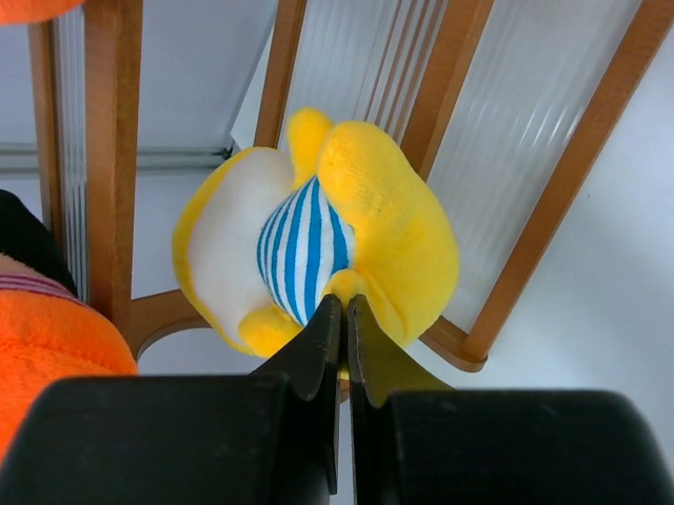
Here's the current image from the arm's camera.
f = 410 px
The fuzzy yellow doll located at (369, 221) appears at a camera distance of 15 cm.
The fuzzy yellow doll located at (369, 221) and the slatted wooden shelf located at (105, 158) sit about 10 cm from each other.
As far as I can tell, the slatted wooden shelf located at (105, 158) is 15 cm from the camera.
Of the surface at (503, 16) and the surface at (300, 174), the one sitting further away is the surface at (503, 16).
